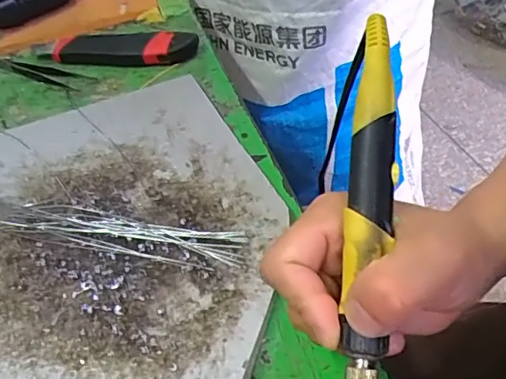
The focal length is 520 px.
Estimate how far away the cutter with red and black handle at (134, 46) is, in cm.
49.3
